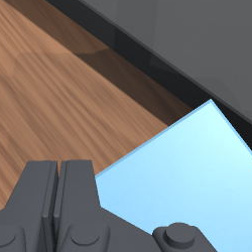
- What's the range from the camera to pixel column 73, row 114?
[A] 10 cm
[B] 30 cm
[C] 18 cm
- C
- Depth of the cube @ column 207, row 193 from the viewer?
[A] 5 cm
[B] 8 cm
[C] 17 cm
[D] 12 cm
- D
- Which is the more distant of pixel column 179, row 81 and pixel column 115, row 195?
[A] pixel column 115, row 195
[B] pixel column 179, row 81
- B
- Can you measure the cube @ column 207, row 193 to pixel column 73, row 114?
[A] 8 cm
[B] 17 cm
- A
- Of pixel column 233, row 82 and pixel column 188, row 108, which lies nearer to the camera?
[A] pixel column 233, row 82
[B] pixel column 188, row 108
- A
